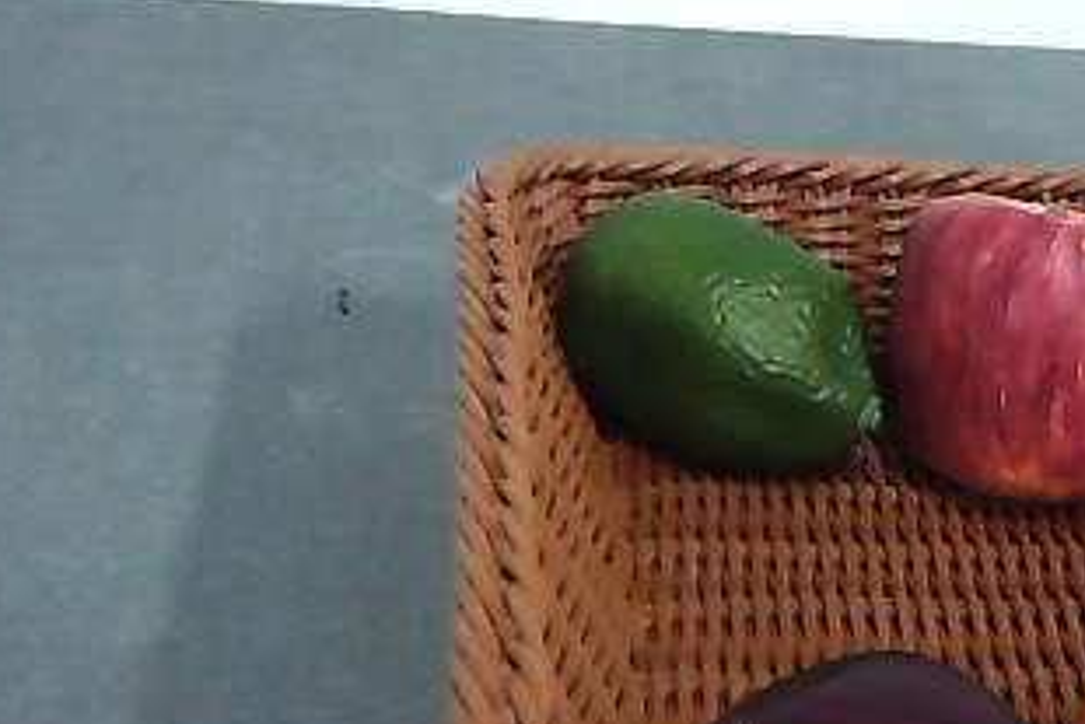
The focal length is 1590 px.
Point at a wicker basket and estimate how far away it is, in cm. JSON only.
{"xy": [638, 589], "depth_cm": 33.5}
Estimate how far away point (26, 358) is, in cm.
40.8
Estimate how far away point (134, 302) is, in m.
0.439
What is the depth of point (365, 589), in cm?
34.2
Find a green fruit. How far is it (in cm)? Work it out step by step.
Location: (715, 337)
Edges: (569, 266), (879, 421)
Apparent span = sqrt((879 - 569)^2 + (421 - 266)^2) = 347 px
Actual span: about 8.0 cm
Distance from the camera = focal length * actual span / apparent span = 1590 * 8.0 / 347 = 36.7 cm
